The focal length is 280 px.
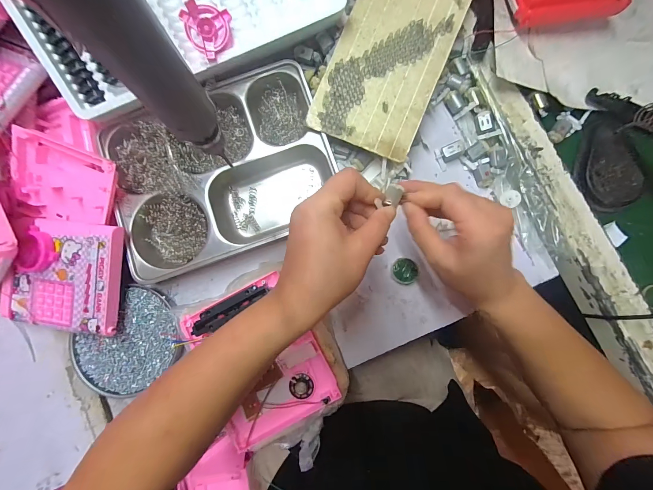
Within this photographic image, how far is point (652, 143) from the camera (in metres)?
0.358

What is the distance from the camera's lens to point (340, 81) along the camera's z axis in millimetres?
351

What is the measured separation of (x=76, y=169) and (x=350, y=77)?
1.200ft

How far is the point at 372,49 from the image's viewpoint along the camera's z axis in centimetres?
35.2

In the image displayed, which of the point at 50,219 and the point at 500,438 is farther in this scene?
the point at 500,438

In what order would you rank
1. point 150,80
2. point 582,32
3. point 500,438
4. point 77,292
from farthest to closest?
point 500,438
point 582,32
point 77,292
point 150,80

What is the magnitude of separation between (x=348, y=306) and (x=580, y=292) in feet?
0.996

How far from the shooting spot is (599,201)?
0.353 meters

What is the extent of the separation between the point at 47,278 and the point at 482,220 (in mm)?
476

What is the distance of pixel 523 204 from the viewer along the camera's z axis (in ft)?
1.190

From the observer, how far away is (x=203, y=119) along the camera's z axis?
7.29 inches

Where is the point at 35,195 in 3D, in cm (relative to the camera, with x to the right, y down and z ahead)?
(-37.6, -6.3, 36.4)

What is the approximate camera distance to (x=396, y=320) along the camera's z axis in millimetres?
366

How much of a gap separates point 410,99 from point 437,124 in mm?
62

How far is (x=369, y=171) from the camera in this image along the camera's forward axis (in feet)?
1.238

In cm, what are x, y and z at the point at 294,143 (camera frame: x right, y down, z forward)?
(-4.1, -12.9, 36.0)

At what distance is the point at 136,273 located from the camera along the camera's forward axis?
1.140ft

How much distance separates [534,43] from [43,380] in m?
0.780

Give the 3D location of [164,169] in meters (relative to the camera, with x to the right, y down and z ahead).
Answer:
(-0.204, -0.095, 0.355)

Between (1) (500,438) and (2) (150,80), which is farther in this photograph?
(1) (500,438)

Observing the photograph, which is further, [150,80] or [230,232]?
[230,232]

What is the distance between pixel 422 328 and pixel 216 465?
65.8 cm

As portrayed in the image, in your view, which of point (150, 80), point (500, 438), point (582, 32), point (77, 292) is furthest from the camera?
point (500, 438)
